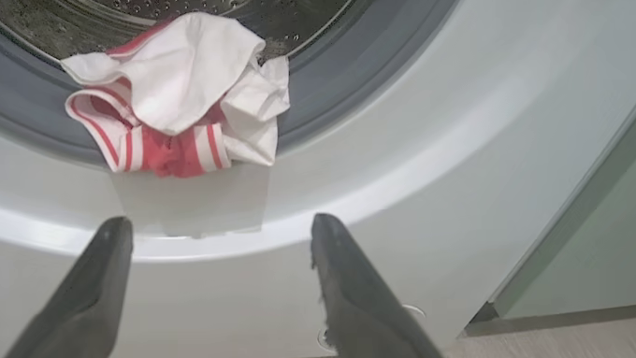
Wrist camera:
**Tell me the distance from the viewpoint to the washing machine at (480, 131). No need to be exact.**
33 centimeters.

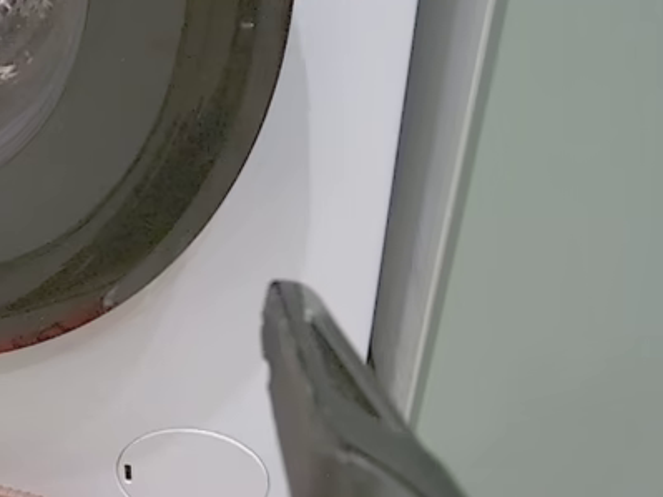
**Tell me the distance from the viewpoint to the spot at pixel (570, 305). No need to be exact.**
54 centimeters.

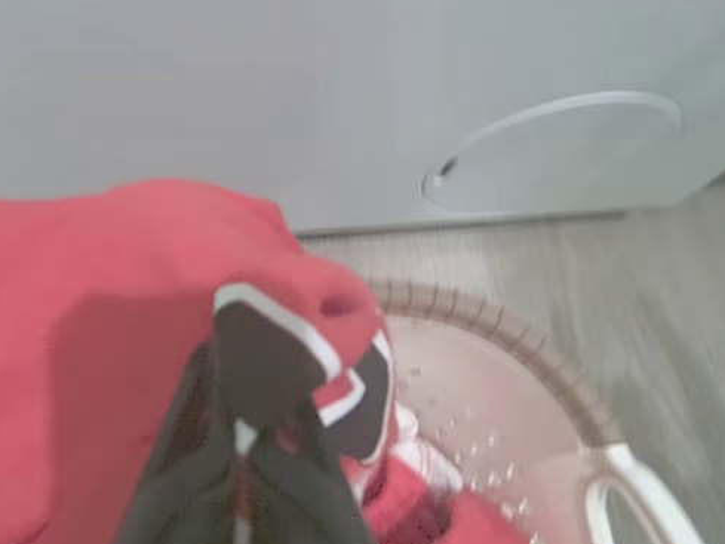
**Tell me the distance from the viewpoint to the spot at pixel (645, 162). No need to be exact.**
37 centimeters.

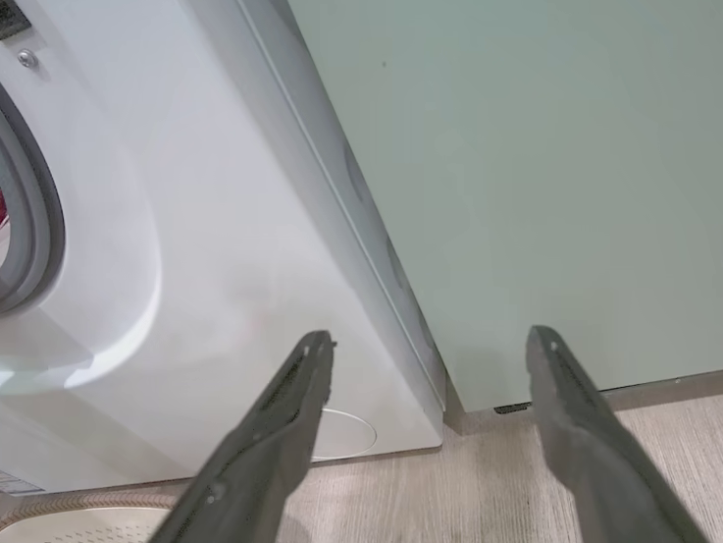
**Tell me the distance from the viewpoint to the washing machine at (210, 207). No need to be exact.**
29 centimeters.

